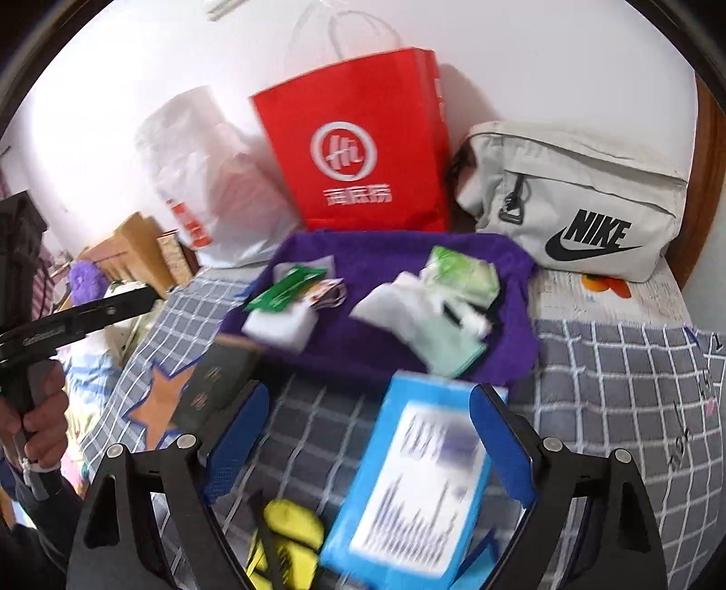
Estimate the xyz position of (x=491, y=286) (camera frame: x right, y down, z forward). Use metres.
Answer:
(0.127, -0.023, 0.269)

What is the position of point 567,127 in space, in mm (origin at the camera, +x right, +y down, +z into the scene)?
(273, -249, 249)

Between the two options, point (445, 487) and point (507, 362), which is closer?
point (445, 487)

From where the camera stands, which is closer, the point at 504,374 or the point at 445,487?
the point at 445,487

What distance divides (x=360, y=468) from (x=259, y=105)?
16.72 inches

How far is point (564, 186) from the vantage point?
0.234 metres

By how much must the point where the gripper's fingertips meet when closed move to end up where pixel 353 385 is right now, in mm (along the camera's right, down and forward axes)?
(-16, 35, 129)

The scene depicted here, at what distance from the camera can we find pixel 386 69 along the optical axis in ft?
0.714

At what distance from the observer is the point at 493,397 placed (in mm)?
92

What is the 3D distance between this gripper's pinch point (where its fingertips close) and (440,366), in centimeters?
13.6

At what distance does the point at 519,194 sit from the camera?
27.6cm

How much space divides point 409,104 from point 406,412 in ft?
0.990

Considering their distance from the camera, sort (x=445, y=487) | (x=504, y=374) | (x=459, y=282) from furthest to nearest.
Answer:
(x=459, y=282) → (x=504, y=374) → (x=445, y=487)

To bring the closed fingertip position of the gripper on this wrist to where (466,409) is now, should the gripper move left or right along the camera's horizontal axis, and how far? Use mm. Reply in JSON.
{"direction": "right", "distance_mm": 67}

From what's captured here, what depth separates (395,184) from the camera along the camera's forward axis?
32.8cm

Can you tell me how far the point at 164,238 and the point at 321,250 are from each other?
2.288 ft

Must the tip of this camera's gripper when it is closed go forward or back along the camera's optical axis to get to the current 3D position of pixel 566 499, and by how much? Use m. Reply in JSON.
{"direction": "back", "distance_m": 0.085}

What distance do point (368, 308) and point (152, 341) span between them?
423 mm

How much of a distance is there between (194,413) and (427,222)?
0.357 meters

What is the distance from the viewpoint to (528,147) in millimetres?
236

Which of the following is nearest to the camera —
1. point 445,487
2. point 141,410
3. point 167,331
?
point 445,487

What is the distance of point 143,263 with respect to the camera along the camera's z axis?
73.1 cm

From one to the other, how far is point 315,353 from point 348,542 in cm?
20.5

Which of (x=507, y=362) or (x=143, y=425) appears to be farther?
(x=143, y=425)

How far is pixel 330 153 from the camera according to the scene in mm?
319

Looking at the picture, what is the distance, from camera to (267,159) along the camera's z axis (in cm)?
45.7

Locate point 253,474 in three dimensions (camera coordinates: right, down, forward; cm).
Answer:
(-11.6, 16.6, 22.9)
